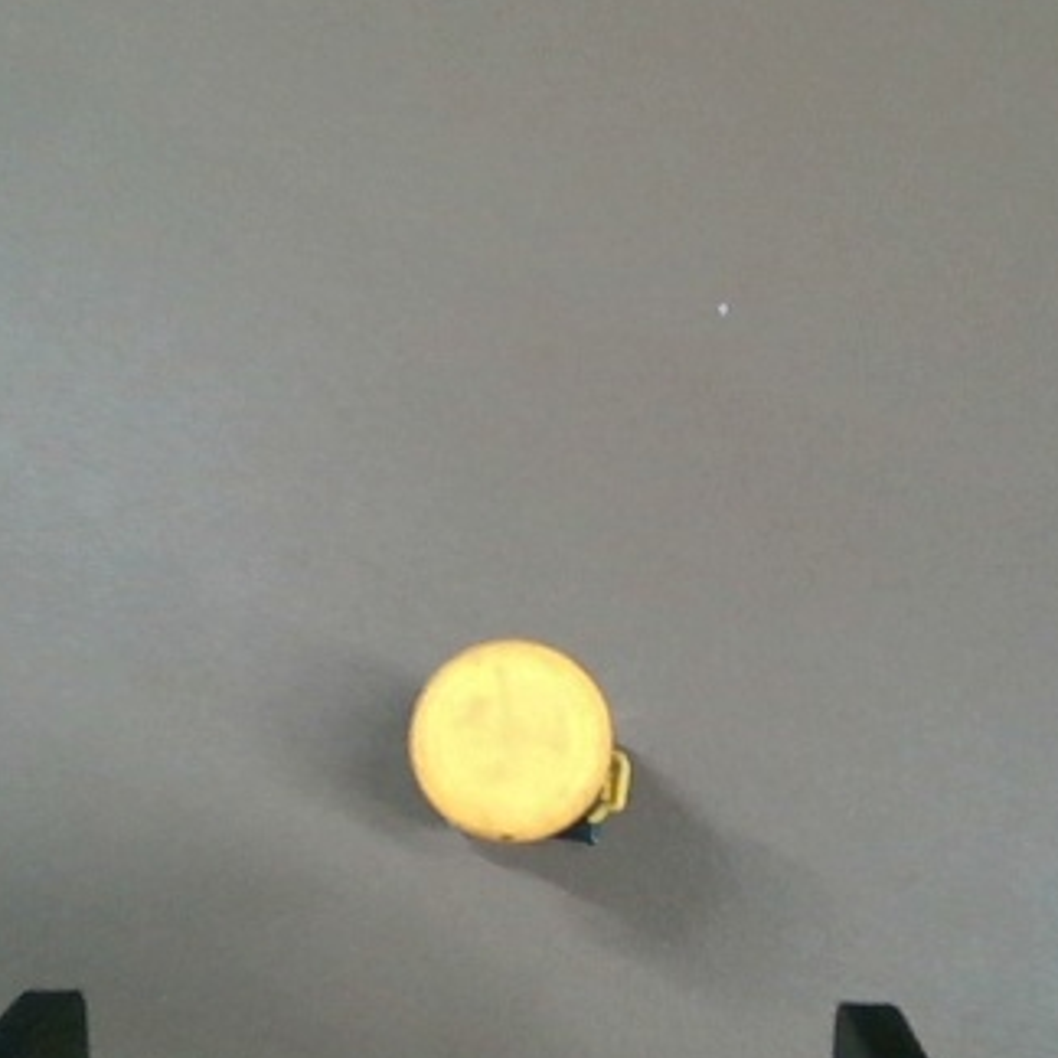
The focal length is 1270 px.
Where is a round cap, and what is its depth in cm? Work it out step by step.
Position in the image: (514, 726)
Edges: (409, 741), (612, 741)
Span in the image = 612 - 409 = 203 px
Physical span: about 3.5 cm
Distance from the camera = focal length * physical span / span in the image = 1270 * 3.5 / 203 = 21.9 cm
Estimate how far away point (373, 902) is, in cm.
30.1
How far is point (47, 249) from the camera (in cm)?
34.9
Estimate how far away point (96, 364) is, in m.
0.340
